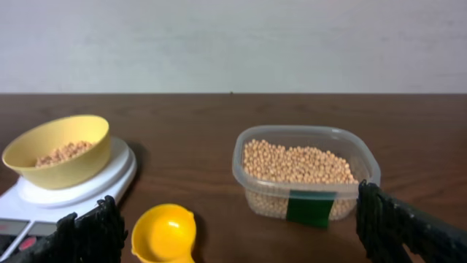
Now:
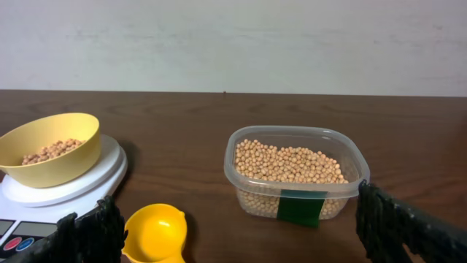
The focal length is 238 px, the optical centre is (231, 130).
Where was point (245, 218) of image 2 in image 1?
[254, 218]
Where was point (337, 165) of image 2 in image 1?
[346, 165]
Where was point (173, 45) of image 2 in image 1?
[179, 47]
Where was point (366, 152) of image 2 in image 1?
[376, 151]
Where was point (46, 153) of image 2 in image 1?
[58, 155]
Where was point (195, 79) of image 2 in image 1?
[202, 80]
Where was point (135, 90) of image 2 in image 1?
[143, 92]
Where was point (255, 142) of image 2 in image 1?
[263, 142]
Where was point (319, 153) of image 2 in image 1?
[328, 152]
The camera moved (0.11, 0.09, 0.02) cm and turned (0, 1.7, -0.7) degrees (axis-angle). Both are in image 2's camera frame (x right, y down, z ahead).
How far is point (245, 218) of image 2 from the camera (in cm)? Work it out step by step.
In image 1: (254, 218)
Lens distortion: small
Corrected for the turn = (254, 218) rotated by (0, -1.7, 0.7) degrees = (246, 218)
Parallax in x = 246 - 245 = 1 px, too small to triangulate
Depth ~ 29.2 cm
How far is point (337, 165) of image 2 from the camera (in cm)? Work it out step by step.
In image 1: (346, 165)
Lens distortion: small
Corrected for the turn = (346, 165) rotated by (0, -1.7, 0.7) degrees = (337, 166)
Parallax in y = 166 - 165 = 1 px, too small to triangulate
Depth ~ 30.1 cm
